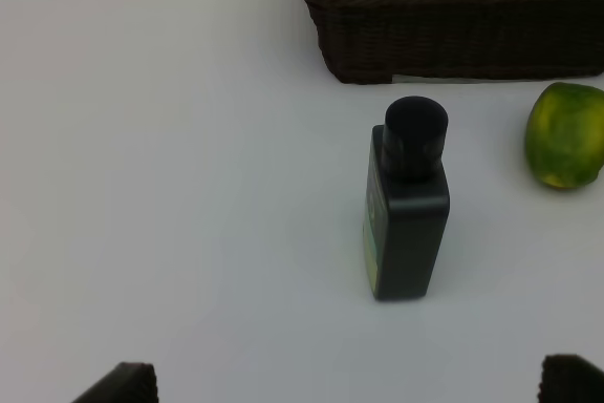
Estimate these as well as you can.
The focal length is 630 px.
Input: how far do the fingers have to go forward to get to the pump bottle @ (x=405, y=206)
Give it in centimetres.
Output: approximately 20.9cm
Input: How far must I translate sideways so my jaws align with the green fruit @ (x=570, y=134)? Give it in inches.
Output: right 6.3in
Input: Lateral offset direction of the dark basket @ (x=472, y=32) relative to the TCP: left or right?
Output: right
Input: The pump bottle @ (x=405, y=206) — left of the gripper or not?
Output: no
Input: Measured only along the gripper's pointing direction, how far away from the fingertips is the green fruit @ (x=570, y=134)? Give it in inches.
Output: approximately 12.6in
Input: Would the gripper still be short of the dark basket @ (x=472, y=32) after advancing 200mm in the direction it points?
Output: yes
